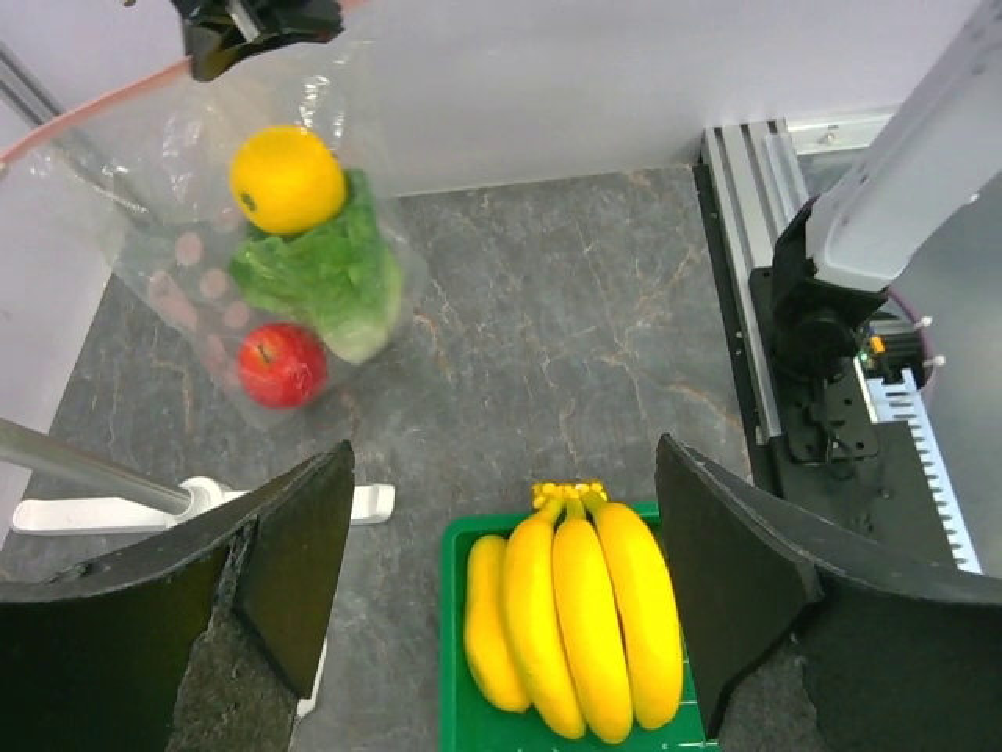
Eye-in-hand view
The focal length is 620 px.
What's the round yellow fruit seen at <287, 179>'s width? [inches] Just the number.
3.0
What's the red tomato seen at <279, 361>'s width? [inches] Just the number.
2.9
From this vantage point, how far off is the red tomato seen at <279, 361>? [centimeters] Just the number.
52.8
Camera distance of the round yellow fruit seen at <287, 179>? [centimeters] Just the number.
42.6
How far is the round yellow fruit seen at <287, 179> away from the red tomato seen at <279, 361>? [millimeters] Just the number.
166
